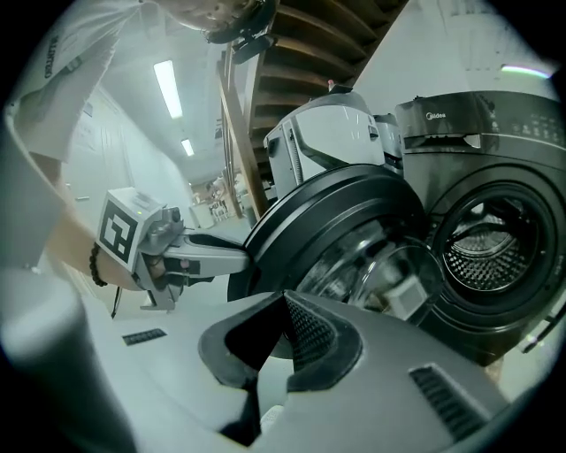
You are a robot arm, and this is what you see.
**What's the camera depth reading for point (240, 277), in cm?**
17.0

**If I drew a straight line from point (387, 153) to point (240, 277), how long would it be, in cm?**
131.4

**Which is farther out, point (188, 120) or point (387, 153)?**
point (188, 120)

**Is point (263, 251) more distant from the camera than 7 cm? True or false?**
true

